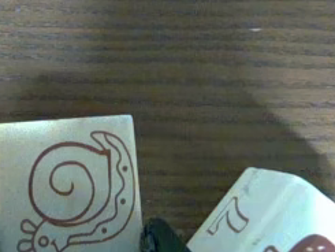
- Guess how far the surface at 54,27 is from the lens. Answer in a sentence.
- The estimated depth of the surface at 54,27 from the camera is 11.8 cm.
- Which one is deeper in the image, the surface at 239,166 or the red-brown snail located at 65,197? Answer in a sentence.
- Of the red-brown snail located at 65,197 and the surface at 239,166, the camera is farther from the surface at 239,166.
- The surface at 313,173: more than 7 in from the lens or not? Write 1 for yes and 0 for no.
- 0
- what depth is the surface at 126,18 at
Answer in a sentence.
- Relative to the camera, the surface at 126,18 sits at a depth of 12.3 cm.
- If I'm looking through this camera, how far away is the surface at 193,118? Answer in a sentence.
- The depth of the surface at 193,118 is 12.6 cm.
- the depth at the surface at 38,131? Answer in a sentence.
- Along the camera's viewing axis, the surface at 38,131 is 8.7 cm out.
